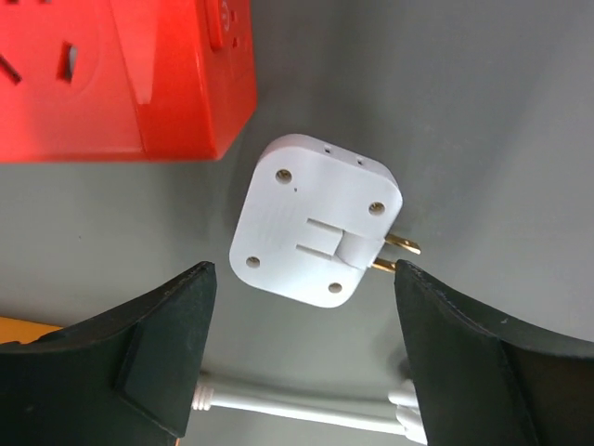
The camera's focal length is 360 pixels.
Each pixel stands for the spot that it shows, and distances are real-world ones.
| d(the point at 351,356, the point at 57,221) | 16.0cm |
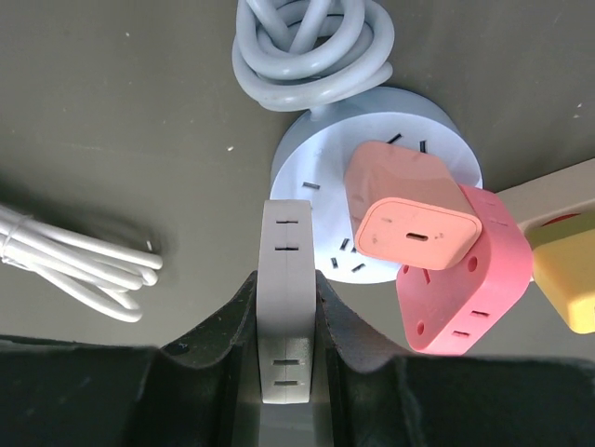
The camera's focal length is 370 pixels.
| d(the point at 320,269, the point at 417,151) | 8.1cm |
